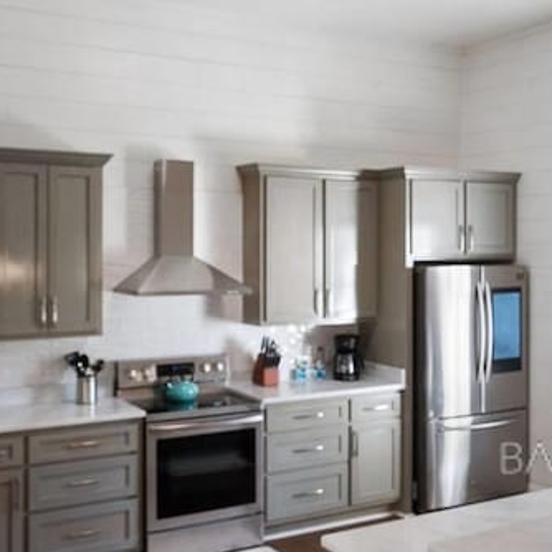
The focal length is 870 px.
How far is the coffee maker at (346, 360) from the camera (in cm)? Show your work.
Edge pixels: (349, 333), (347, 381)
Actual size ≈ 31.2 cm
Apparent size = √((349 - 347)² + (381 - 333)²) = 48 px
Distance = focal length × actual size / apparent size = 870 × 31.2 / 48 = 565.5 cm
